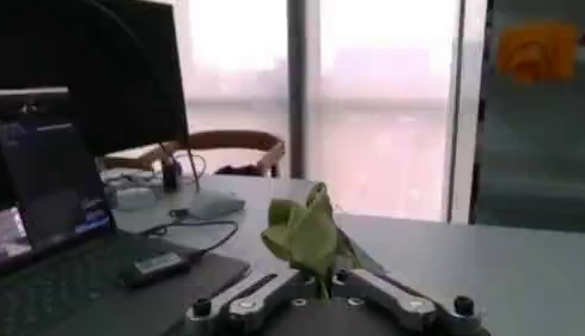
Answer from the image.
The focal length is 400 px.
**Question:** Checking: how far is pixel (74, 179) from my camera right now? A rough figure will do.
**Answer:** About 57 cm

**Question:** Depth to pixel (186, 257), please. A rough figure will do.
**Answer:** About 50 cm

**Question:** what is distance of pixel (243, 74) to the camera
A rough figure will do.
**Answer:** About 191 cm

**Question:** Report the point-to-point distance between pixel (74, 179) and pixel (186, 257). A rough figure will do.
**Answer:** About 22 cm

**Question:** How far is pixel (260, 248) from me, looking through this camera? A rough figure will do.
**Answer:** About 57 cm

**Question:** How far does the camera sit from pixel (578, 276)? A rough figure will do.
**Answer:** About 47 cm

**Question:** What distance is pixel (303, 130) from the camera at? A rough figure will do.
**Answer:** About 186 cm

